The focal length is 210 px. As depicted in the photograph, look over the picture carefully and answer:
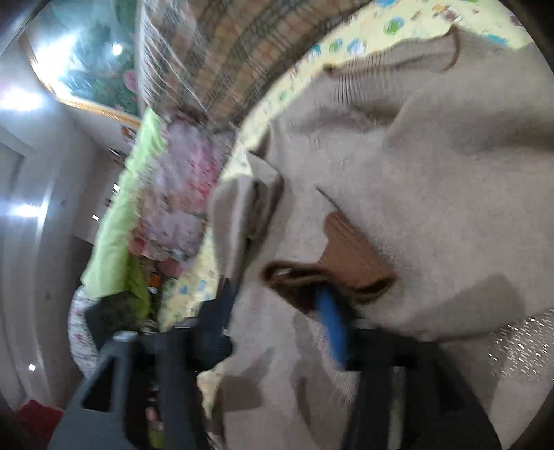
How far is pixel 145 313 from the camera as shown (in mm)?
553

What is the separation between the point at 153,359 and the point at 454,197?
176 millimetres

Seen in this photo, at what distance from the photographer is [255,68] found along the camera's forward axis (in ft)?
1.025

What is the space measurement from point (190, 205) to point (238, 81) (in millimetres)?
335

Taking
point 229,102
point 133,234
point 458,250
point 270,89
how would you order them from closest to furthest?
point 458,250 → point 270,89 → point 229,102 → point 133,234

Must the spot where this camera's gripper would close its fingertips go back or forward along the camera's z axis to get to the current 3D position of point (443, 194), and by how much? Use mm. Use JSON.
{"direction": "back", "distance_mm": 36}

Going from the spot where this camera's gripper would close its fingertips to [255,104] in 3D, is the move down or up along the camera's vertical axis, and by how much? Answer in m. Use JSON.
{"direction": "up", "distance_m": 0.309}

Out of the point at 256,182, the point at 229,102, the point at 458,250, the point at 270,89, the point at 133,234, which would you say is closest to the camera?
the point at 458,250

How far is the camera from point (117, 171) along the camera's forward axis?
219.1 centimetres

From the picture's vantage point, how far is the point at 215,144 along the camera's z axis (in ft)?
1.730

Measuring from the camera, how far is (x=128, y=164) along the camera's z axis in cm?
60.0

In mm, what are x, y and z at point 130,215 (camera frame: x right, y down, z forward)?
(-413, -39, 506)

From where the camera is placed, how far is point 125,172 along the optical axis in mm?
587

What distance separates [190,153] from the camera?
525 mm

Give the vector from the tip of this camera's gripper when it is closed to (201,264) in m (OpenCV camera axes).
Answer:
(-0.184, 0.051, 0.374)

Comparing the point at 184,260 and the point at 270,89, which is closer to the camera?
the point at 270,89

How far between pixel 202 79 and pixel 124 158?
2.409m

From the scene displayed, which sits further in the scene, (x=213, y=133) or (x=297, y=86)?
(x=213, y=133)

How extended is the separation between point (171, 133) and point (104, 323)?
58.7 centimetres

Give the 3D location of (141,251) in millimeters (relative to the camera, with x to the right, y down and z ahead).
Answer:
(-386, 64, 531)

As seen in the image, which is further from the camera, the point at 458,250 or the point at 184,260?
the point at 184,260

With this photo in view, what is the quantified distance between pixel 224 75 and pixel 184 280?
547 millimetres

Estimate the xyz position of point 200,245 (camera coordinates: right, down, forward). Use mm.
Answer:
(-202, 43, 554)

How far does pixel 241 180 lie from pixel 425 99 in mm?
206

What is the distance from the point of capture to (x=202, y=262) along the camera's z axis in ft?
1.647

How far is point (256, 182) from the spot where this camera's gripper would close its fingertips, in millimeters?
136

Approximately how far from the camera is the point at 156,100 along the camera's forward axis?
46.2 cm
